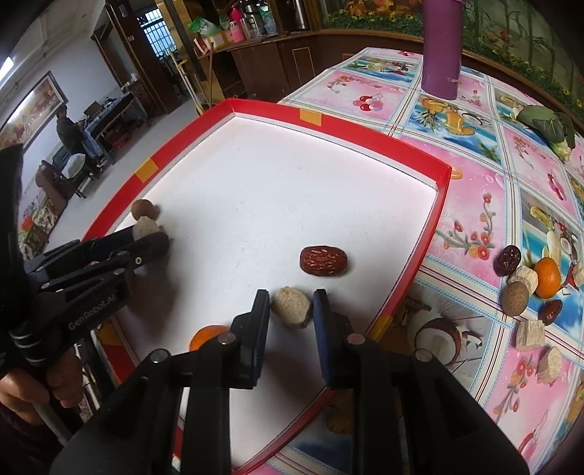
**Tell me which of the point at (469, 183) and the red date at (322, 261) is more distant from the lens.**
The point at (469, 183).

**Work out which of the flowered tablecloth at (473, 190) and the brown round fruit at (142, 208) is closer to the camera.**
The flowered tablecloth.

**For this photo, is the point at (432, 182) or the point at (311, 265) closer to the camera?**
The point at (311, 265).

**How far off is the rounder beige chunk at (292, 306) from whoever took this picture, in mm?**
About 115 mm.

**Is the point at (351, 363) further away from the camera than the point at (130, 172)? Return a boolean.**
False

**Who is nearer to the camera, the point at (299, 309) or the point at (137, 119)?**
The point at (299, 309).

